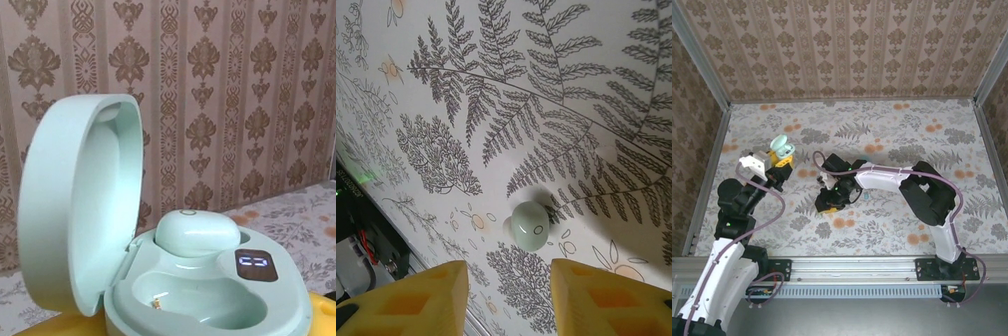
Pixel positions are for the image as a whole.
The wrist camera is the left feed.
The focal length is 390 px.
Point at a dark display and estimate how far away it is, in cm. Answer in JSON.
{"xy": [255, 264], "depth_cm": 8.4}
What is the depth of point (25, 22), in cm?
51.3
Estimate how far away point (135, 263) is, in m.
0.081
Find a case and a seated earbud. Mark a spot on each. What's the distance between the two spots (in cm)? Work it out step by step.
Case: at (209, 329), depth: about 6.1 cm
Seated earbud: at (196, 231), depth: about 9.1 cm
Gap across the image: about 1.1 cm
Depth gap = 9.1 - 6.1 = 3.0 cm
Total distance = sqrt(gap across the image^2 + depth gap^2) = sqrt(1.1^2 + 3.0^2) = 3.2 cm
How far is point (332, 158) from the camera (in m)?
0.995
